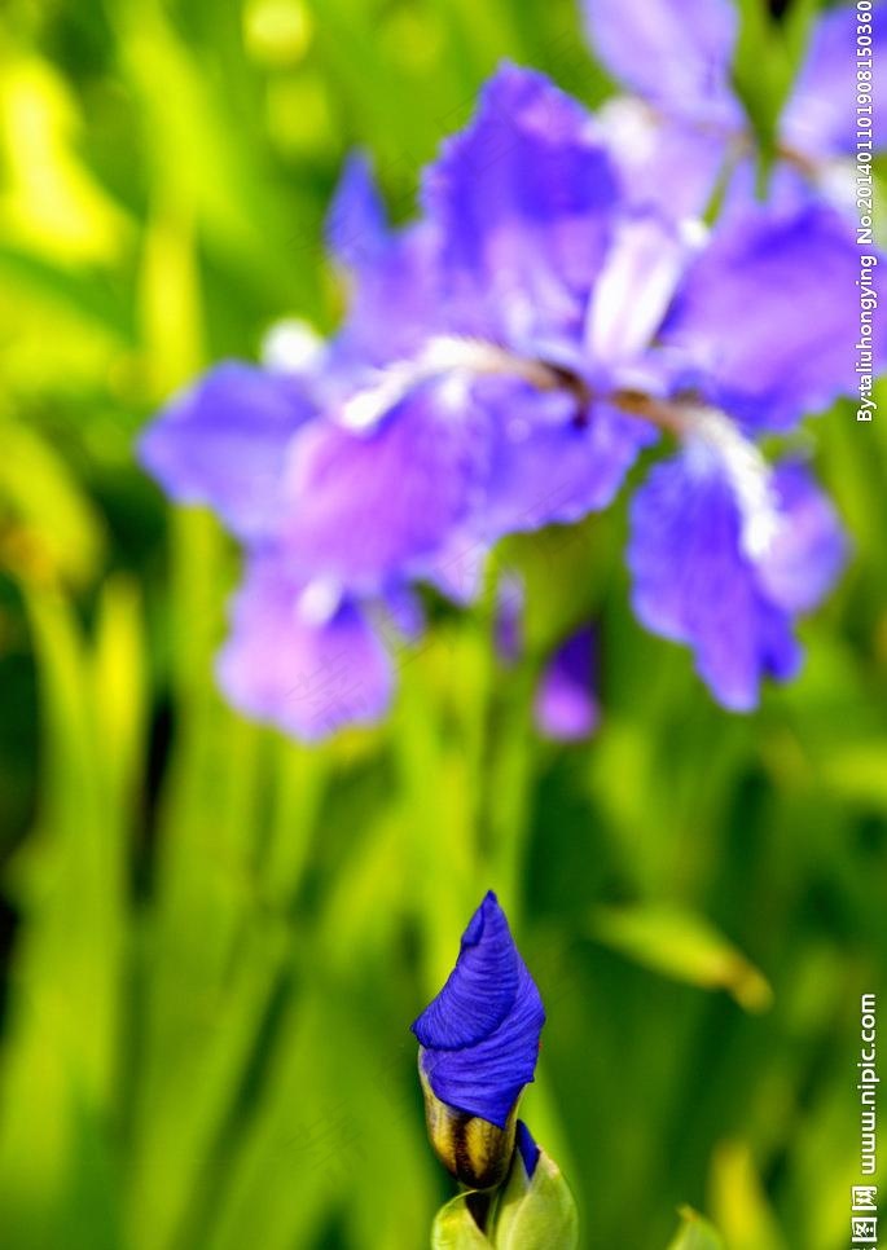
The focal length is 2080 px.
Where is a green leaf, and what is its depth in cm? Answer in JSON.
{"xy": [683, 950], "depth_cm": 33.4}
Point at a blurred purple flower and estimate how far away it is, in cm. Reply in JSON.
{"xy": [514, 399], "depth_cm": 31.0}
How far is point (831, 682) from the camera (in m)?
0.383
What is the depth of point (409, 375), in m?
0.316
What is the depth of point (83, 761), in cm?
36.6
